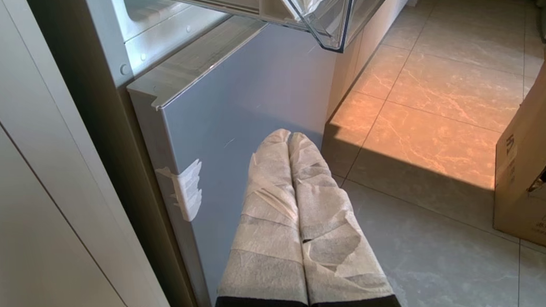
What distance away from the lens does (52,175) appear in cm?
34.3

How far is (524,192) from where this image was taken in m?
1.052

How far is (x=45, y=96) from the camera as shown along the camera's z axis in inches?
12.17

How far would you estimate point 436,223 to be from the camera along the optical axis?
1181 mm

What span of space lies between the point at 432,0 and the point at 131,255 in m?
2.665

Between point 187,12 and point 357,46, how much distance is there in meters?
1.114

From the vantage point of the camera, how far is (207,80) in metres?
0.392

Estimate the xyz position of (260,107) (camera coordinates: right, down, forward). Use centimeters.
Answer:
(-2.3, -7.3, 55.1)

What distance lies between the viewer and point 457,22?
2256 millimetres

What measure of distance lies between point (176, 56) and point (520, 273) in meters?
1.183

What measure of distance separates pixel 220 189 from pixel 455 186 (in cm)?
107.8

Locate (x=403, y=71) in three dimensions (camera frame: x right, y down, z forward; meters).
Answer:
(0.662, -0.422, 1.827)

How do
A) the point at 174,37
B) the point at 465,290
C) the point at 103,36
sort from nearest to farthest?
the point at 103,36
the point at 174,37
the point at 465,290

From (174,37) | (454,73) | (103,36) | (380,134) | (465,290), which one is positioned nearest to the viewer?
(103,36)

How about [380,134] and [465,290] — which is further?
[380,134]

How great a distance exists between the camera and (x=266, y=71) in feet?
1.735

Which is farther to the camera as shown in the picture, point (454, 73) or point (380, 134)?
point (454, 73)

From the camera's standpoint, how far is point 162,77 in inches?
14.70

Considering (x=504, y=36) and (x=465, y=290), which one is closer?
(x=465, y=290)

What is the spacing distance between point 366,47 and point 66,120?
58.12 inches

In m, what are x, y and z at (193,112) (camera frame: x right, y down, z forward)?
(-0.091, -0.046, 0.389)

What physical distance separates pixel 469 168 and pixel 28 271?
1433mm

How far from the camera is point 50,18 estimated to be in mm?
320
